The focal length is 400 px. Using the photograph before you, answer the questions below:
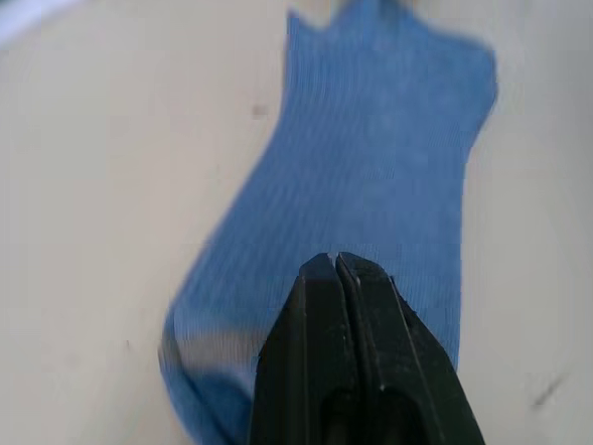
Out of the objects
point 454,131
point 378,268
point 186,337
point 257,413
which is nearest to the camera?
point 257,413

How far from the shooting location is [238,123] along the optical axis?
0.18m

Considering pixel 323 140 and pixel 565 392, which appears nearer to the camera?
pixel 565 392

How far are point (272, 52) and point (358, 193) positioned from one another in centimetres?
10.3

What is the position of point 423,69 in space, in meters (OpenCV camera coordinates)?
(0.060, -0.073, 0.191)

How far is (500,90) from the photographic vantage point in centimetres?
19.3

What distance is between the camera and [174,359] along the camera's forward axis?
111mm

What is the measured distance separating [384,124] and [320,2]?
10.7cm

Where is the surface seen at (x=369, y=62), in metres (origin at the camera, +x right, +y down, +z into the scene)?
(0.035, -0.077, 0.192)

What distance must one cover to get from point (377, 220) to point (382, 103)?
0.06 meters

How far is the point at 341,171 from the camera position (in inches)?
6.17

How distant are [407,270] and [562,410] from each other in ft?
0.20

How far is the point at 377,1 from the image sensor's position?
8.60 inches

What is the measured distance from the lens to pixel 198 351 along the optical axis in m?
0.10

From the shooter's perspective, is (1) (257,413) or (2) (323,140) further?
(2) (323,140)

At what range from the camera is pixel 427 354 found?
62 mm

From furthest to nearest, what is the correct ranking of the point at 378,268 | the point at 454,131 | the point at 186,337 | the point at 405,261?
the point at 454,131
the point at 405,261
the point at 186,337
the point at 378,268

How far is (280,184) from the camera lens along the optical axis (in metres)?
0.15

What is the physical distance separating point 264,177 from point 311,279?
86 millimetres

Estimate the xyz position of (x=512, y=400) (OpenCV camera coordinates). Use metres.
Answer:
(0.066, 0.054, 0.120)

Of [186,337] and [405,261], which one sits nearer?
[186,337]

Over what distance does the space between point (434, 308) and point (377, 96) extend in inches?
3.95

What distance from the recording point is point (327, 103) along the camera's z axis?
17.9 cm
